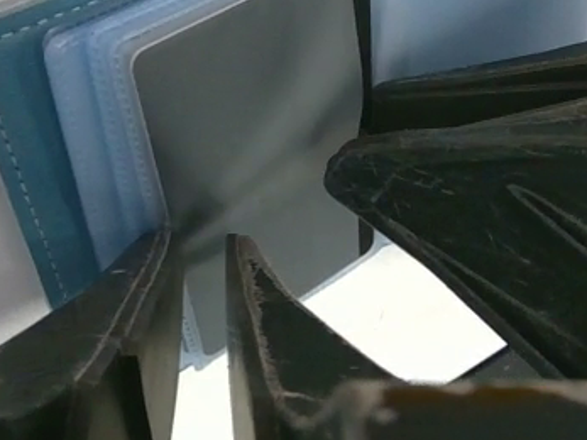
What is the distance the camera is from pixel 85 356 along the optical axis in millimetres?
82

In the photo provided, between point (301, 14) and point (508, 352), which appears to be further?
point (508, 352)

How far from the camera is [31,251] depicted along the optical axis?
136 mm

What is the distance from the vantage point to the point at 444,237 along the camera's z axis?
15.2 cm

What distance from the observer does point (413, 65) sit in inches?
6.78

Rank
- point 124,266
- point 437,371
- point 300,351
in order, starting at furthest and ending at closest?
point 437,371 → point 124,266 → point 300,351

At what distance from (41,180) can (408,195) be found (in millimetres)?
71

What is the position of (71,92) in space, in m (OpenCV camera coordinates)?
(-0.037, -0.021, 0.119)

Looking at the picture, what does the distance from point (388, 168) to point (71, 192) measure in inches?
2.43

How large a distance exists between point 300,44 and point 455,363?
0.595 ft

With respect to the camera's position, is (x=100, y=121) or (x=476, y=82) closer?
(x=100, y=121)

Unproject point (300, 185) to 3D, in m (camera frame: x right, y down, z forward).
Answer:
(0.001, -0.008, 0.167)

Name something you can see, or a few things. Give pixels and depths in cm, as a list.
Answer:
- wallet (10, 139): 12.1 cm
- card (256, 122): 14.9 cm

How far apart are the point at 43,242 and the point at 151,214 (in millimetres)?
21

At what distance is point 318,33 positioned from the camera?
0.148 m

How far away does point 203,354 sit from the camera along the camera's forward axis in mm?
175

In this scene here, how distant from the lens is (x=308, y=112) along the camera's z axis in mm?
158

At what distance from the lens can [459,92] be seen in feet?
0.537
